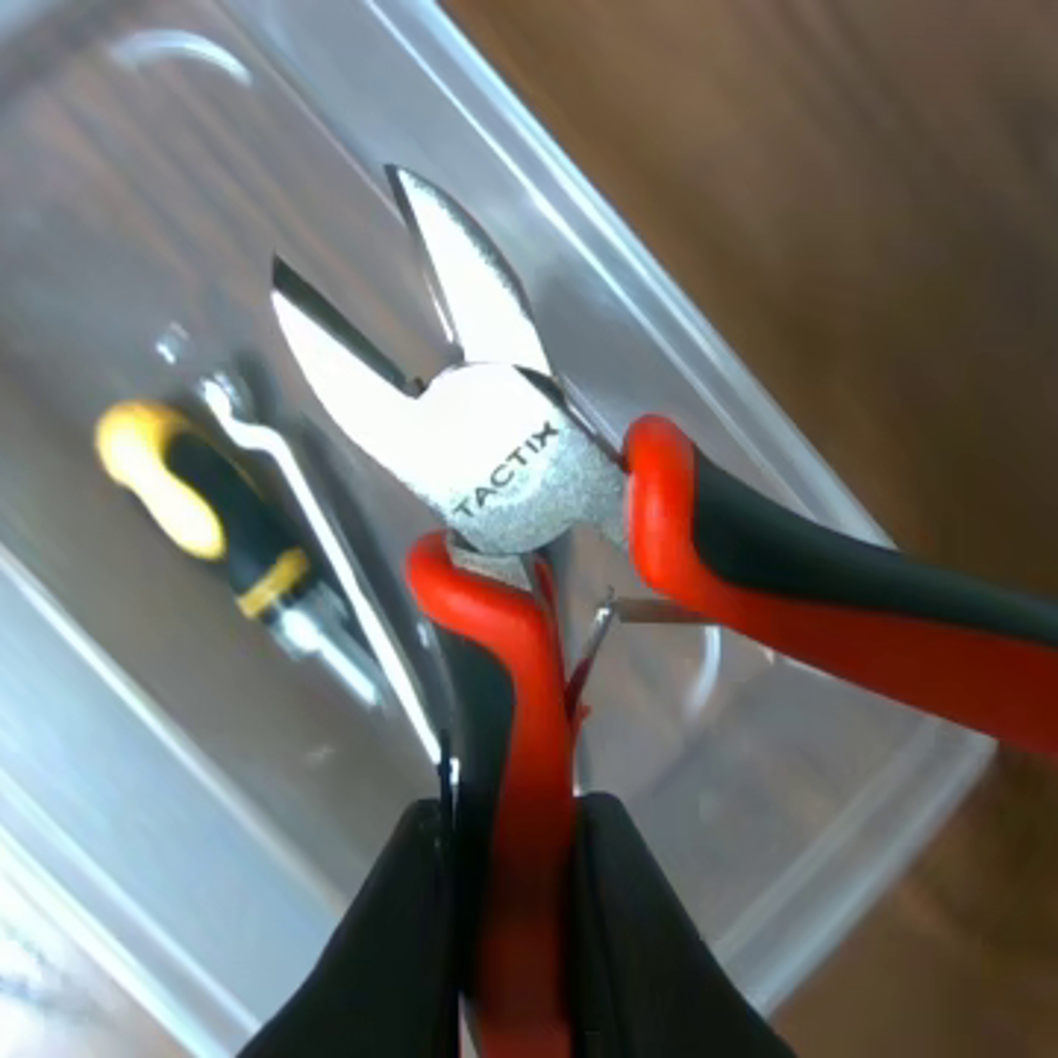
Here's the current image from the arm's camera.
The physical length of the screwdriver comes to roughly 12 centimetres.
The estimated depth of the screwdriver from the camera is 27 centimetres.
